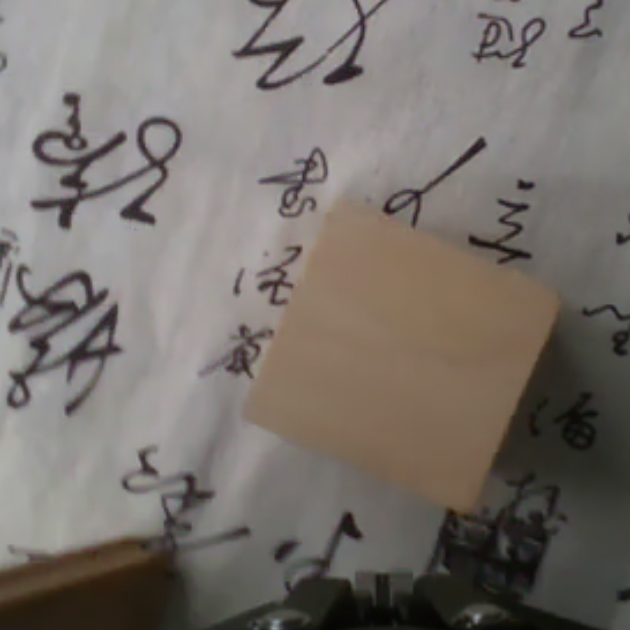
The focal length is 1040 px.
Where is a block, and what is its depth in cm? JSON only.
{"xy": [407, 361], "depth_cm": 25.0}
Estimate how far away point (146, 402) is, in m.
0.310
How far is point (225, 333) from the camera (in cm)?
30.9
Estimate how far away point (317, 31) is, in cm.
30.5
